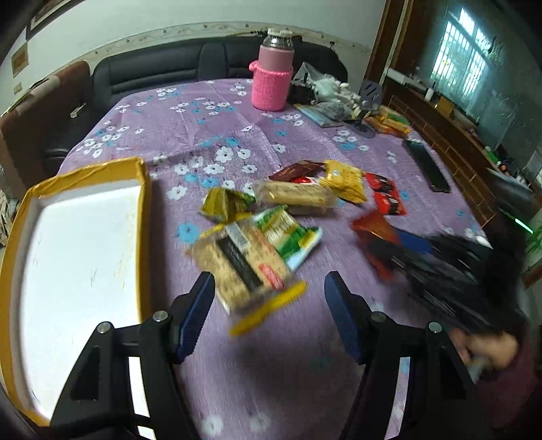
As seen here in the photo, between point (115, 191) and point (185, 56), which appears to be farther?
point (185, 56)

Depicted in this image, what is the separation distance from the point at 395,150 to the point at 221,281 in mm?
444

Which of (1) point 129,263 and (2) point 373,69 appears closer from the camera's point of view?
(1) point 129,263

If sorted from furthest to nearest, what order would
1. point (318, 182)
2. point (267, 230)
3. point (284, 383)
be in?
point (318, 182)
point (267, 230)
point (284, 383)

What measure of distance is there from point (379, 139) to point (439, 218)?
0.745 feet

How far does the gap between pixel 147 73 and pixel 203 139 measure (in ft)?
3.876

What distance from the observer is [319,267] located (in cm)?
20.5

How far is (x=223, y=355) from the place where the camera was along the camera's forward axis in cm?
14.3

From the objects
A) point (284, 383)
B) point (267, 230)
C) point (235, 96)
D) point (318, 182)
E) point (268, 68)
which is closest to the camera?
point (284, 383)

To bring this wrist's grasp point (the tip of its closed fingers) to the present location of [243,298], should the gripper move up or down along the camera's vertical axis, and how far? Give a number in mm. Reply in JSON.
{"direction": "down", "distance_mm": 26}

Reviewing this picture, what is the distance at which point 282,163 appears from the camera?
0.285 metres

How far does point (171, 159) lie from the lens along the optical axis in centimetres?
25.1

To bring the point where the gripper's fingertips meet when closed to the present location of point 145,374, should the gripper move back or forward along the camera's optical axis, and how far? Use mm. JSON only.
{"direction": "back", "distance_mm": 88}

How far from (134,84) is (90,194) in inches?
48.84

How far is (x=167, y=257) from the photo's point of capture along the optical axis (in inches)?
7.40

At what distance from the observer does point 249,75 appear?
108.9 cm

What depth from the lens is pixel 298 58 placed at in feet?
3.547

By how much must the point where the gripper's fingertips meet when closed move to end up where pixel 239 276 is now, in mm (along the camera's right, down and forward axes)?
(-24, 10, 38)

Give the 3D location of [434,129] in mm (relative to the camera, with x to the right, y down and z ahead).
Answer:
(859, -486, 739)

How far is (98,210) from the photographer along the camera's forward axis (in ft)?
0.651

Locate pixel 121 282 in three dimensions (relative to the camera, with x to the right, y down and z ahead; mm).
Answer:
(-143, 58, 159)

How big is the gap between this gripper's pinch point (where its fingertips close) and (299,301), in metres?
0.069

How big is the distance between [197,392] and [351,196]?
0.273m

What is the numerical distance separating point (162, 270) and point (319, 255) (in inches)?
6.32

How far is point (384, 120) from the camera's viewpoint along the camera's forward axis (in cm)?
40.3

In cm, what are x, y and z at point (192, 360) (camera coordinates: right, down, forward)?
(-6.3, 11.4, 13.6)
